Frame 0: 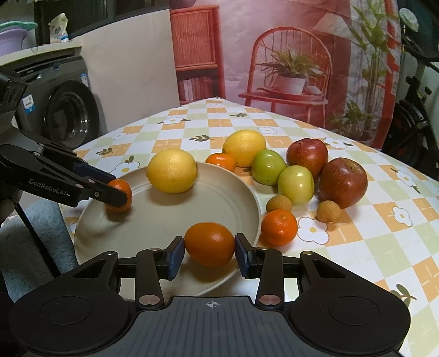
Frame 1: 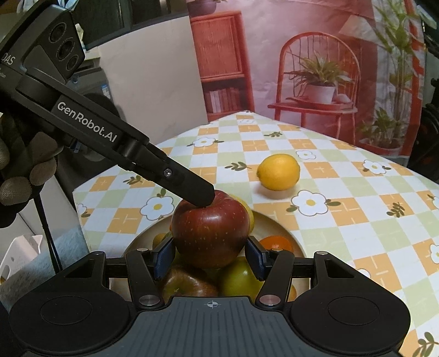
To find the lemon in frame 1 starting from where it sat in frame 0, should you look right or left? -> right
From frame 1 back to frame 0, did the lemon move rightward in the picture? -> no
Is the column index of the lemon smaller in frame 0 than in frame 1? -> yes
